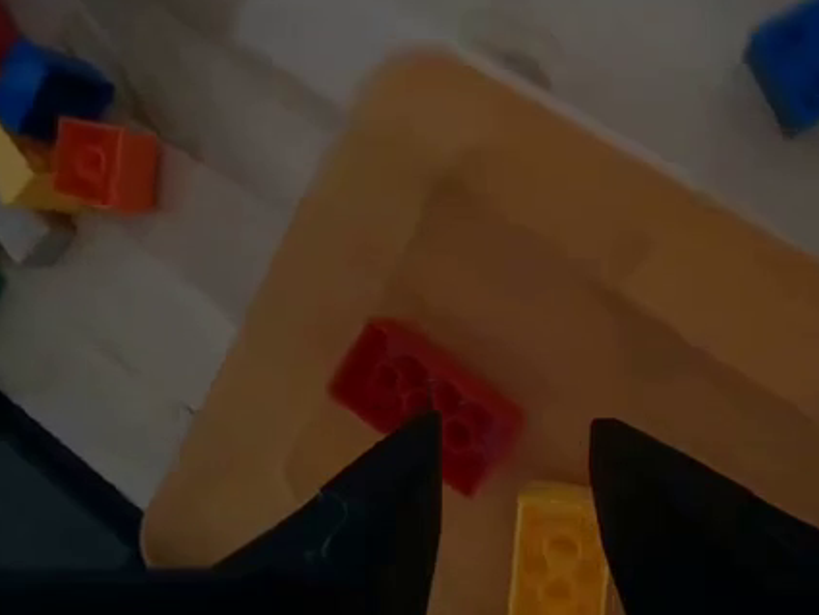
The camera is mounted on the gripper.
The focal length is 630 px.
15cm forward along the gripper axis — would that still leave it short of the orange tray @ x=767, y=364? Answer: no
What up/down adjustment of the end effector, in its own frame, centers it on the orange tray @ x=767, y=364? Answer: It's 1.2in down.
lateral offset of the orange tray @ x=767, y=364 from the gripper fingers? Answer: It's 3.6in to the right.
